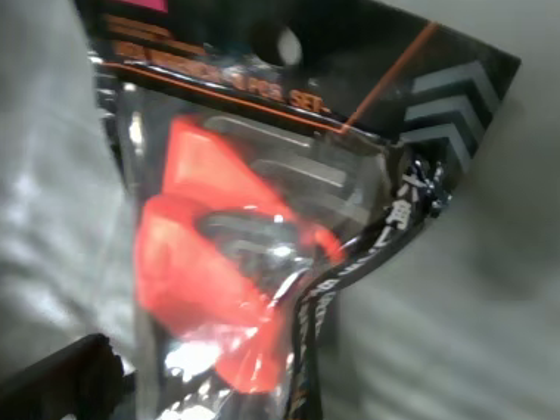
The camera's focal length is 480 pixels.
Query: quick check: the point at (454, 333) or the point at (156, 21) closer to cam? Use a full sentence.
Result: Of the point at (454, 333) and the point at (156, 21), nearest the camera position is the point at (156, 21).
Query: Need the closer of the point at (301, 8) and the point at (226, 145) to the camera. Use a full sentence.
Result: Of the point at (226, 145) and the point at (301, 8), the one nearer the lens is the point at (301, 8).
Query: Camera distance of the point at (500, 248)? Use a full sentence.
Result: Measured from the camera, the point at (500, 248) is 101 millimeters away.
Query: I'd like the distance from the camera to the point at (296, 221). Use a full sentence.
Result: The camera is separated from the point at (296, 221) by 98 millimeters.
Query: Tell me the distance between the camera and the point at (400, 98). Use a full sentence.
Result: Relative to the camera, the point at (400, 98) sits at a depth of 79 millimeters.
